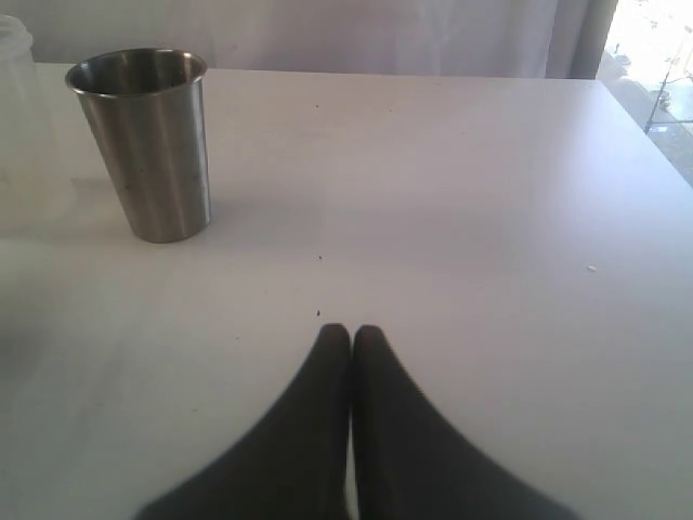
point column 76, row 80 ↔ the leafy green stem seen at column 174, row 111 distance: Not in frame.
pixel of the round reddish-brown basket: Round reddish-brown basket not visible.
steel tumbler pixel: column 146, row 142
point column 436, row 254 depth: 405 mm.
